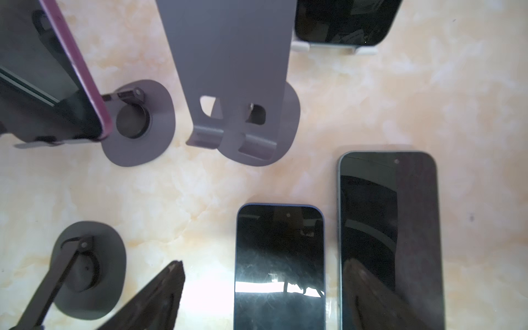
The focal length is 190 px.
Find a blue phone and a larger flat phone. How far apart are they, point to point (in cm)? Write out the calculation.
Blue phone: pixel (279, 266), depth ≈ 14.8 cm
Larger flat phone: pixel (388, 228), depth ≈ 14.0 cm
Gap across the image ≈ 8.7 cm
Depth gap = 14.8 − 14.0 = 0.8 cm
Distance = √(gap across the image² + depth gap²) = √(8.7² + 0.8²) = 8.7 cm
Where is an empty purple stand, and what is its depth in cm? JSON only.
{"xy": [234, 72], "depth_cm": 9.1}
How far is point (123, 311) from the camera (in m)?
0.06
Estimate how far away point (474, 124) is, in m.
0.15
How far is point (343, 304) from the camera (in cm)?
14.3
